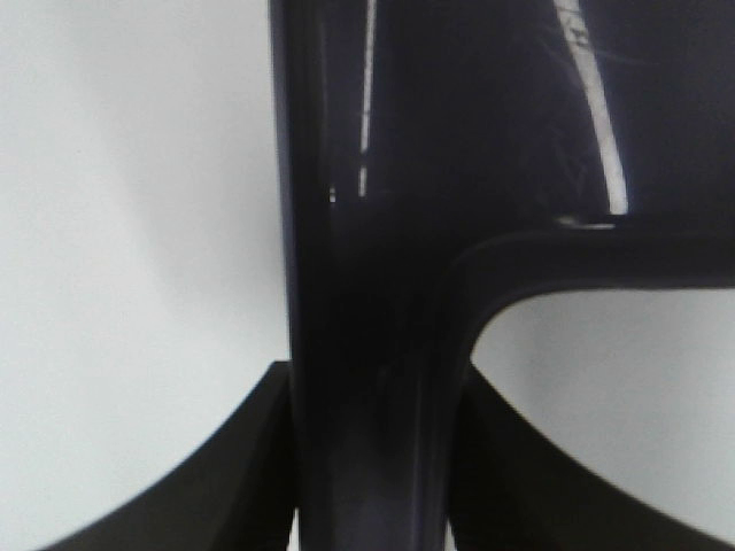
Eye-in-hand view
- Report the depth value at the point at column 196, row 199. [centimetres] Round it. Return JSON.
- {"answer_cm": 15}
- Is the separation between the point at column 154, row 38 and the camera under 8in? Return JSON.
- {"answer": true}
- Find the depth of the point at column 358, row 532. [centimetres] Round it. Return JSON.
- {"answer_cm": 13}
